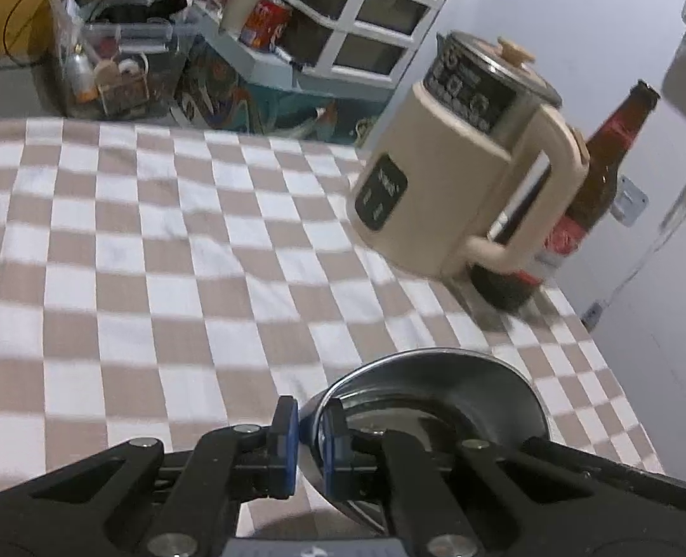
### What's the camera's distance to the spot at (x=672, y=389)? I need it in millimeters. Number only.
533

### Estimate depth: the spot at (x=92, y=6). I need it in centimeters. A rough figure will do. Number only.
70

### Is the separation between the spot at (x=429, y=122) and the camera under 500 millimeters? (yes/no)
Yes.

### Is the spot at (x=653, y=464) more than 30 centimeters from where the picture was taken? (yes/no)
Yes.

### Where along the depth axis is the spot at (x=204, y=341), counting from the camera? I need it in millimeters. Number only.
301

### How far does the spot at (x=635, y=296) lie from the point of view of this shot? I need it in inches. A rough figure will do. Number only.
23

